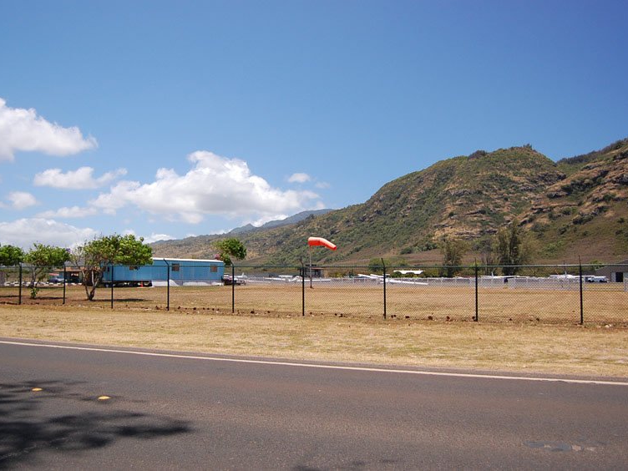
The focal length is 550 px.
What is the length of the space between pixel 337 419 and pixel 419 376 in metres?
3.23

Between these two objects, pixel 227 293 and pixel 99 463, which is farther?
pixel 227 293

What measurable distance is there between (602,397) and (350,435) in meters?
4.15

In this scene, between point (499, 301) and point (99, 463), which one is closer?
point (99, 463)

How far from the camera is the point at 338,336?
16.5 meters

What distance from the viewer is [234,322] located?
20.2 m

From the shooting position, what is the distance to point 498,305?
98.9 ft

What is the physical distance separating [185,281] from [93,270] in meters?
31.2

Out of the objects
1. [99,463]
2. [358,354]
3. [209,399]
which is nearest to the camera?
[99,463]

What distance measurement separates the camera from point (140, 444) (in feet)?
18.8

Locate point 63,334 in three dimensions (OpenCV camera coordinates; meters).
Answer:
(-7.38, 2.92, 16.27)

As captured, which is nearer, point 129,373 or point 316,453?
point 316,453

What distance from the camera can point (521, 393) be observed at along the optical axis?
820 centimetres

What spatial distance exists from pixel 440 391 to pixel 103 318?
1729cm

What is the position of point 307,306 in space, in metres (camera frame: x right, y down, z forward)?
(-0.33, 3.83, 29.70)

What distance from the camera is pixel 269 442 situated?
19.0ft

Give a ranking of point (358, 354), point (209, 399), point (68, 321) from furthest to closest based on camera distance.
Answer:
point (68, 321) > point (358, 354) > point (209, 399)

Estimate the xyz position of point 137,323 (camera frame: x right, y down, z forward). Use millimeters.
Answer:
(-6424, 3211, 20133)

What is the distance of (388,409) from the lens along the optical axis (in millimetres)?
7228

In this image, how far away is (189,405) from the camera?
7.36 m

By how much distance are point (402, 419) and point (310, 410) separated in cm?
120

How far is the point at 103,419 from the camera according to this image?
6.63 meters

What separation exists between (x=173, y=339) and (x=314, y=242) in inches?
2102
